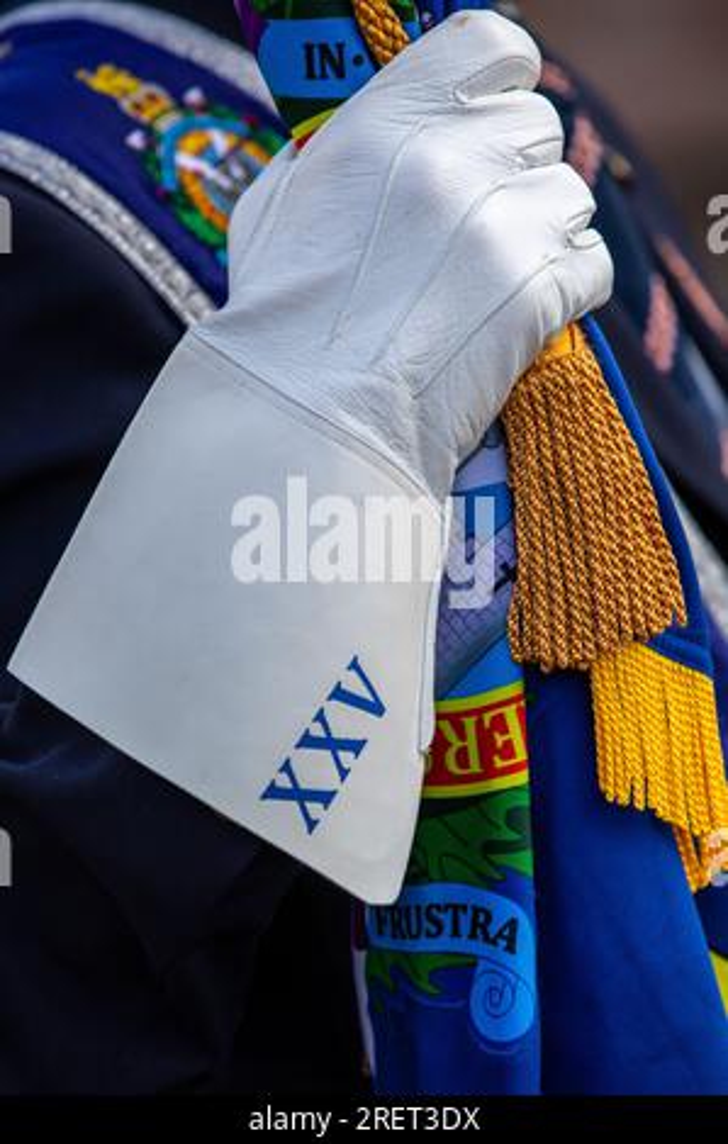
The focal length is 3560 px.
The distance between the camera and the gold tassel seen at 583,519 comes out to 1224 mm.
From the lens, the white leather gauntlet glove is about 1188 mm away.
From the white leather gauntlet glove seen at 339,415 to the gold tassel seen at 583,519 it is 97 mm.
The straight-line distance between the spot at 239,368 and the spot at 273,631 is 91 mm.
